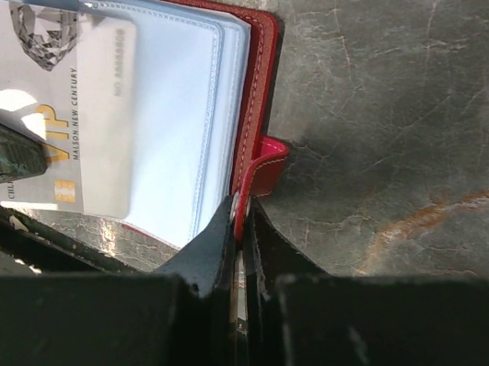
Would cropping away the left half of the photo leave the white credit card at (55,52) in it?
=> no
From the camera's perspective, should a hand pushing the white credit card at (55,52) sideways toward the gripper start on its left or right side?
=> left
